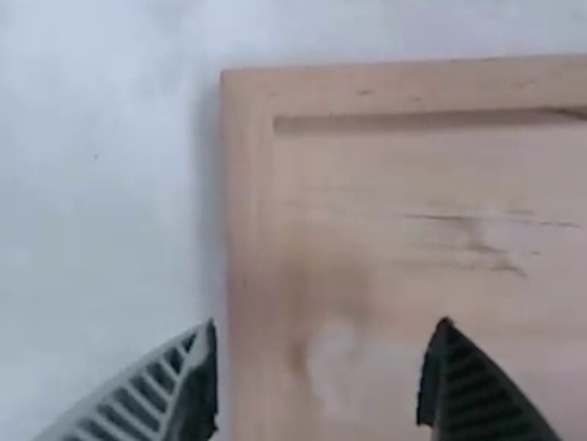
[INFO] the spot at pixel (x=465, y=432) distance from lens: 9.9 cm
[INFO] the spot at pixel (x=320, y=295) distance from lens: 14.2 cm
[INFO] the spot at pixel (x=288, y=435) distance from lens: 14.6 cm
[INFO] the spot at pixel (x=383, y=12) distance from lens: 13.6 cm
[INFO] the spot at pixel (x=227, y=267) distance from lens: 14.2 cm
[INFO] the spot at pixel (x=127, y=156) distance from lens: 14.0 cm
